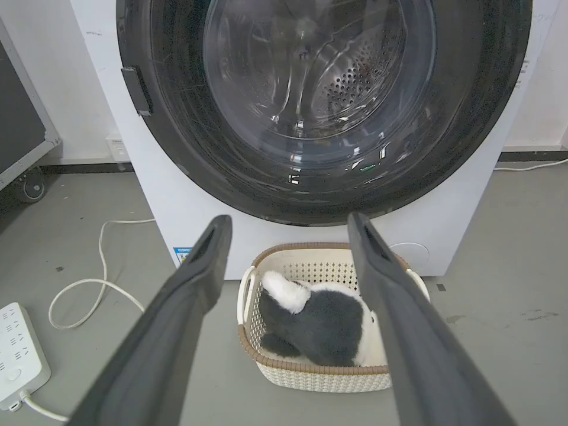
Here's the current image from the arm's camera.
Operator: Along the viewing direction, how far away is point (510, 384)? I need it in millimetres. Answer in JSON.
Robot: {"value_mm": 499}
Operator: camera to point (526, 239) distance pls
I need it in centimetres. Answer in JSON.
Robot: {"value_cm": 75.9}
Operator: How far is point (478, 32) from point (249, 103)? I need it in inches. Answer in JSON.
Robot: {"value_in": 12.4}
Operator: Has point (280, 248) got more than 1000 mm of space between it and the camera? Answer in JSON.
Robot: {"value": false}
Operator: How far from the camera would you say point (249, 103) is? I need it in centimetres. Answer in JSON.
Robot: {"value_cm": 45.5}
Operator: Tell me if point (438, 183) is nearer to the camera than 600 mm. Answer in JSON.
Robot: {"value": true}
